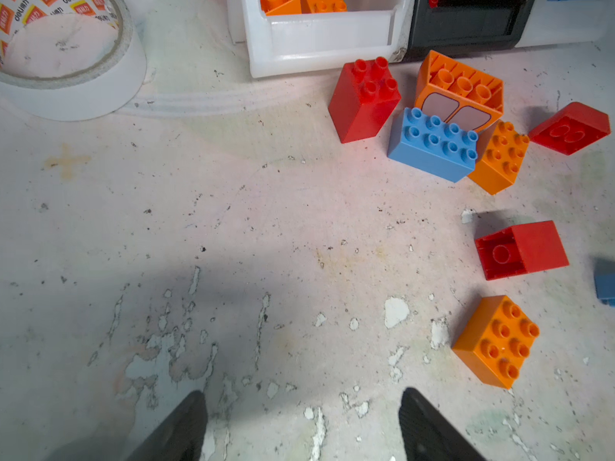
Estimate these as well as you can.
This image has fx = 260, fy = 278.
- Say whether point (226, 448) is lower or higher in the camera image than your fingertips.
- lower
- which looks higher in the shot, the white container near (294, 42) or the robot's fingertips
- the white container near (294, 42)
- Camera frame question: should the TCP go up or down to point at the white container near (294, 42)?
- up
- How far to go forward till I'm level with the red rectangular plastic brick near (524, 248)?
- 94 mm
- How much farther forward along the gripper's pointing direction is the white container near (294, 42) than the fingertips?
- 148 mm
